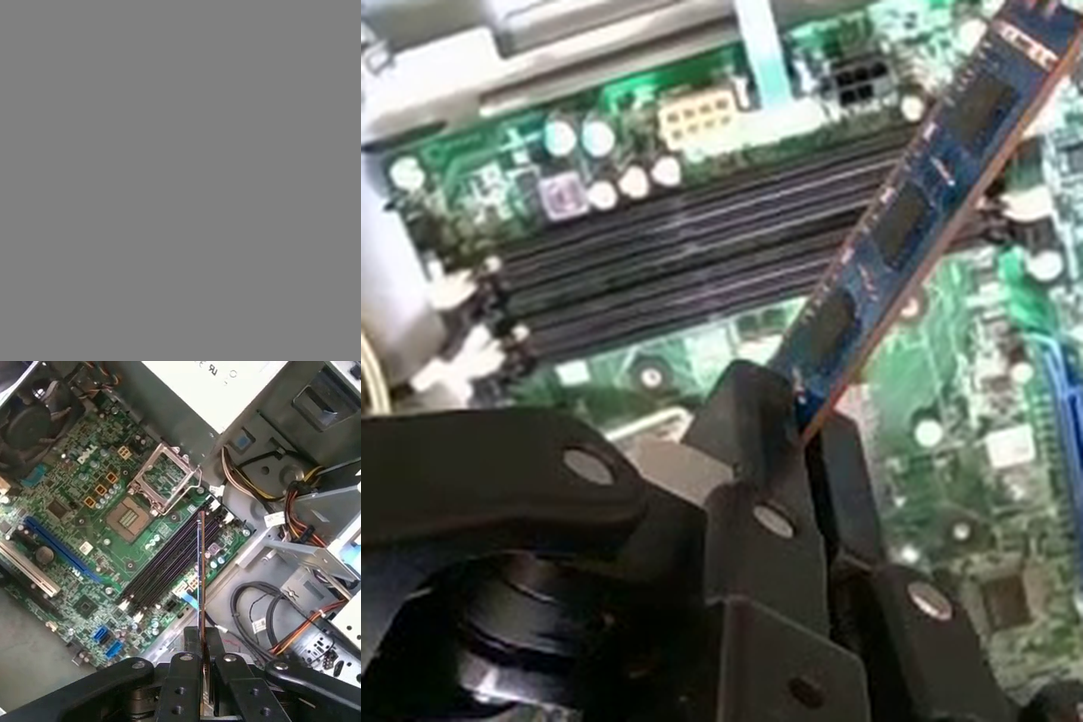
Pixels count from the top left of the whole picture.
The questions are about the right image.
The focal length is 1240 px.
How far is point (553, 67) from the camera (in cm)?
32.1
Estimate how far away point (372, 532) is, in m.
0.090
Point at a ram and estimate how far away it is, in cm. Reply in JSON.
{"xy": [936, 201], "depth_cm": 14.6}
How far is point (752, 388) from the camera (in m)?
0.148
